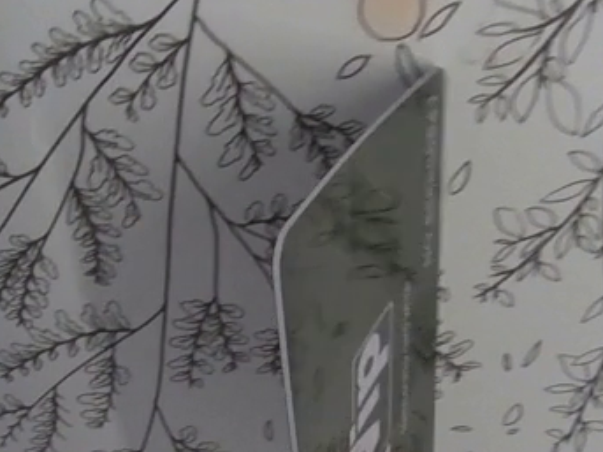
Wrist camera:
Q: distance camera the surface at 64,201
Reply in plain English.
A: The depth is 4.5 inches.
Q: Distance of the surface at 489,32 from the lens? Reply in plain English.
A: 4.2 inches from the camera.
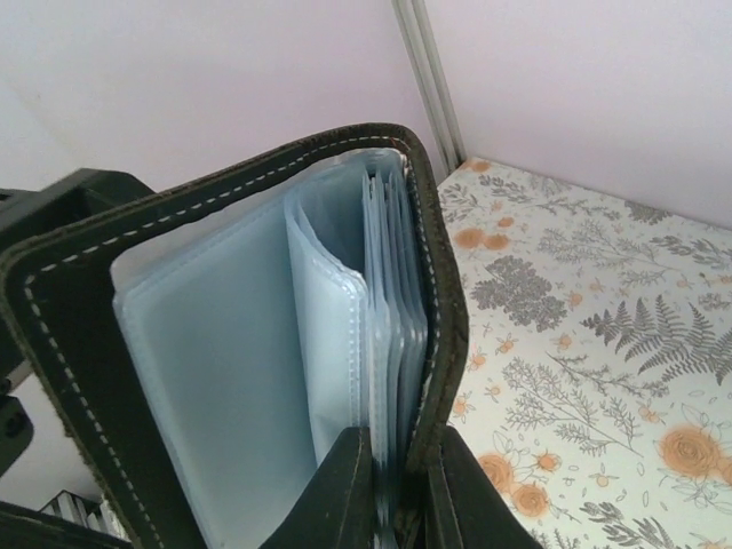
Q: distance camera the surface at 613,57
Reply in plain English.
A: The depth is 19.8 inches.
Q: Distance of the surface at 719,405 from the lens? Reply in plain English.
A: 16.4 inches from the camera.
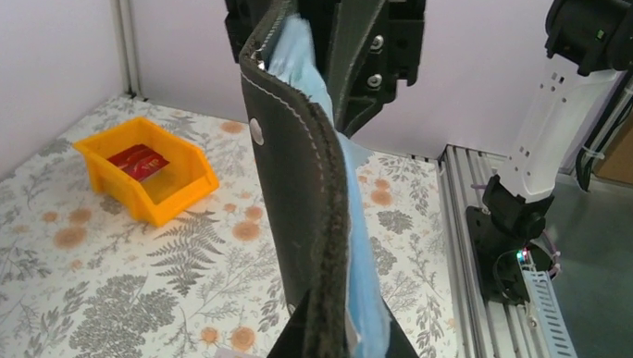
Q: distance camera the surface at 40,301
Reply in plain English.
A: The depth is 19.3 inches.
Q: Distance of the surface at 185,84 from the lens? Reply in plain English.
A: 35.6 inches from the camera.
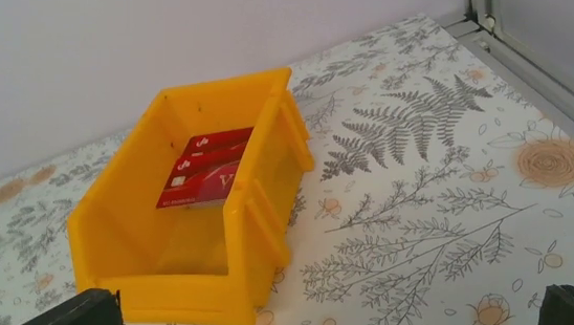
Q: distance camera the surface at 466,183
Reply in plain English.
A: The depth is 11.7 inches.
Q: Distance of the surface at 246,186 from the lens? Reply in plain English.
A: 9.9 inches from the camera.
